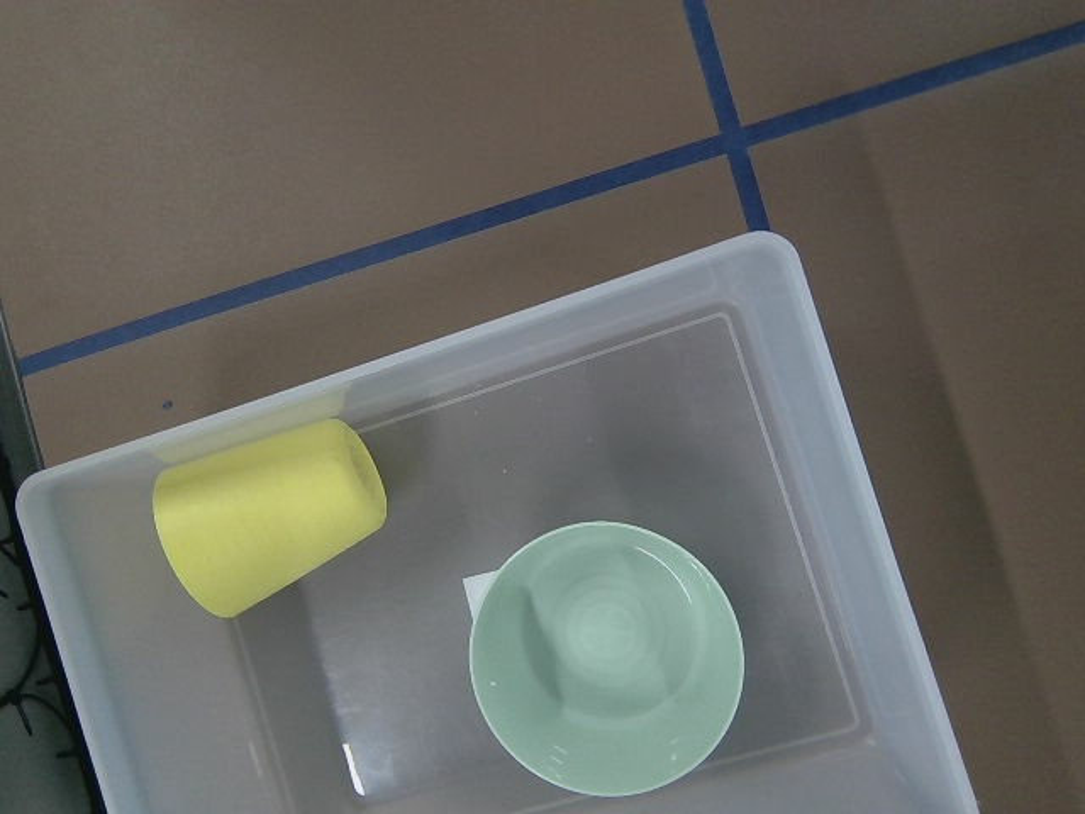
**width of the yellow cup seen at (268, 512)? In inches, please. Leave out the unit.**
2.5

**Give the 3D distance separating the mint-green bowl seen at (606, 655) and the frosted white box seen at (509, 338). In inches, please. Leave out the unit.**
6.7

